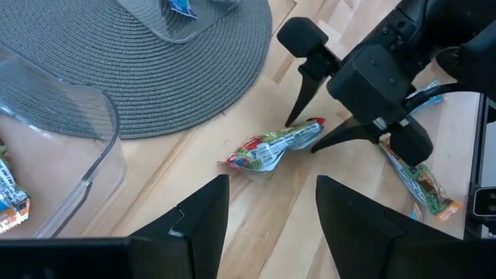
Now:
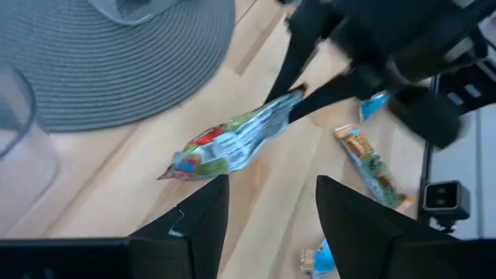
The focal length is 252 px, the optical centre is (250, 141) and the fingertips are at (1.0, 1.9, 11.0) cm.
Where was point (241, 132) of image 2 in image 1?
[273, 144]
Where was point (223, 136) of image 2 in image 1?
[261, 144]
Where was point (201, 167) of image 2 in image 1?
[248, 164]
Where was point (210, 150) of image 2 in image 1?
[254, 153]
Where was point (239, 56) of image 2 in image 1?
[276, 65]
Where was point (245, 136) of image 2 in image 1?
[275, 148]
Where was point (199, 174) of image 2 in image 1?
[247, 168]
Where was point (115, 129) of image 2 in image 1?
[169, 135]
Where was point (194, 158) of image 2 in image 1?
[246, 158]
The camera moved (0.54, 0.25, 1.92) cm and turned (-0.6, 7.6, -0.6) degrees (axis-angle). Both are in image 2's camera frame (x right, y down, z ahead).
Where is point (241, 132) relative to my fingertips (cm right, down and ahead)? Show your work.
Same point in image 1: (273, 144)
Lens distortion: small
Without the rotation = (273, 144) rotated by (0.6, -7.6, 0.6) degrees = (239, 141)
Disparity in y = 141 − 132 = 9 px, too small to triangulate
Estimated depth ≈ 17.8 cm
Right of the camera = (x − centre x) × depth ÷ focal length = (241 − 250) × 17.8 ÷ 252 = -0.6 cm
Down from the camera = (y − centre y) × depth ÷ focal length = (132 − 141) × 17.8 ÷ 252 = -0.6 cm
From the fingertips = (right, down, depth) − fingertips = (-0.6, -0.6, 17.8) − (1.0, 1.9, 11.0) = (-1.6, -2.5, 6.8) cm
Between the fingers? no
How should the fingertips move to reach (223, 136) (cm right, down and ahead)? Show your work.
Same point in image 1: (261, 144)
Lens distortion: small
Without the rotation = (261, 144) rotated by (0.6, -7.6, 0.6) degrees = (227, 141)
Disparity in y = 141 − 136 = 5 px, too small to triangulate
Estimated depth ≈ 17.2 cm
Right of the camera = (x − centre x) × depth ÷ focal length = (223 − 250) × 17.2 ÷ 252 = -1.8 cm
Down from the camera = (y − centre y) × depth ÷ focal length = (136 − 141) × 17.2 ÷ 252 = -0.3 cm
From the fingertips = (right, down, depth) − fingertips = (-1.8, -0.3, 17.2) − (1.0, 1.9, 11.0) = (-2.8, -2.2, 6.2) cm
Between the fingers? no
